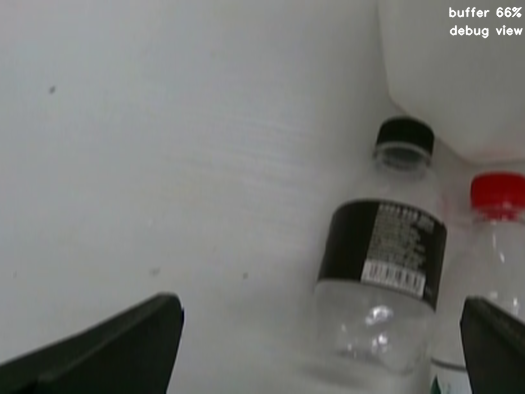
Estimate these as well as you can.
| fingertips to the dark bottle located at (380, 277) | 8.2 cm |
